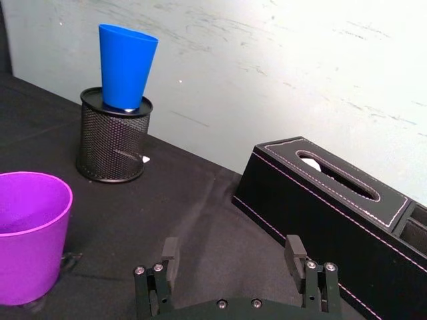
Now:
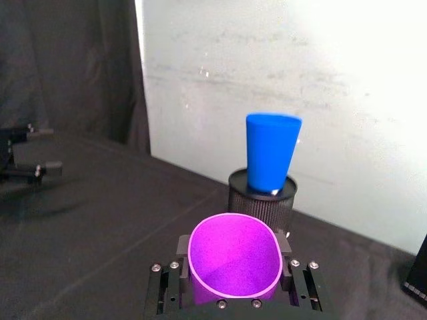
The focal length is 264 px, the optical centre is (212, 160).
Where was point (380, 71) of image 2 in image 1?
[255, 22]
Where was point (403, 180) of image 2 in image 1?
[261, 126]
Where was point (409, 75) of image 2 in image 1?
[276, 31]
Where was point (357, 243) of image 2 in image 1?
[209, 169]
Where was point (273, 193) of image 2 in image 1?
[129, 110]
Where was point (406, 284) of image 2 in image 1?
[234, 196]
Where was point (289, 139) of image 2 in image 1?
[144, 55]
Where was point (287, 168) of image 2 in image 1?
[143, 87]
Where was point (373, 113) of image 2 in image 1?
[246, 62]
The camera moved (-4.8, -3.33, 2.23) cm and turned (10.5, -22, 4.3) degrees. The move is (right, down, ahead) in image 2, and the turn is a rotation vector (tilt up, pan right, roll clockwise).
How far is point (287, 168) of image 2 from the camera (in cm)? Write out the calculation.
Same point in image 1: (143, 87)
Lens distortion: small
Corrected for the turn = (143, 87) rotated by (-10.5, 22, -4.3) degrees = (244, 140)
Disparity in x = 244 − 287 = -43 px
Pixels from centre = 244 − 212 = 32 px
Depth = (focal length × move right − pixels from centre × move ahead) ÷ disparity = (264 × (-4.8) − 32 × 2.23) ÷ (-43) = (-1267.2 − 71.36) ÷ (-43) = -1338.56 ÷ (-43) = 31.1 cm
